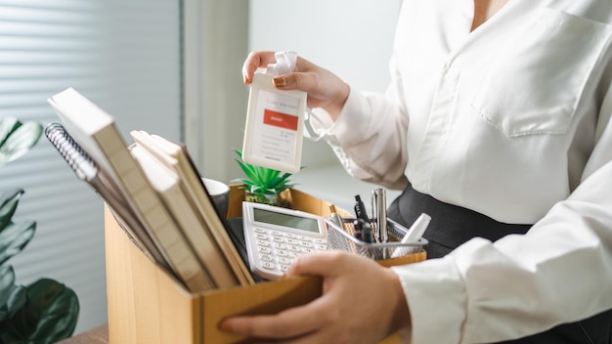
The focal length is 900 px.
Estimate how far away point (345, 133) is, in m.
1.396
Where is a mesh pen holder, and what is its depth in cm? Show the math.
Location: (371, 247)
Edge pixels: (327, 236), (422, 247)
Span in pixels = sqrt((422 - 327)^2 + (247 - 236)^2) = 96 px
Actual span ≈ 10.3 cm
Depth = focal length * actual span / span in pixels = 900 * 10.3 / 96 = 96.6 cm
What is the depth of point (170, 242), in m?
0.864
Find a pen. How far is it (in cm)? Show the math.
Location: (380, 213)
Edge pixels: (378, 188), (383, 241)
Span in pixels = sqrt((383 - 378)^2 + (241 - 188)^2) = 53 px
Actual span ≈ 6.1 cm
Depth = focal length * actual span / span in pixels = 900 * 6.1 / 53 = 103.6 cm
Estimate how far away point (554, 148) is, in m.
1.111
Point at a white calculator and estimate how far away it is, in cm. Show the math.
Location: (280, 236)
Edge pixels: (244, 240), (327, 232)
Span in pixels = sqrt((327 - 244)^2 + (240 - 232)^2) = 83 px
Actual span ≈ 9.6 cm
Depth = focal length * actual span / span in pixels = 900 * 9.6 / 83 = 104.1 cm
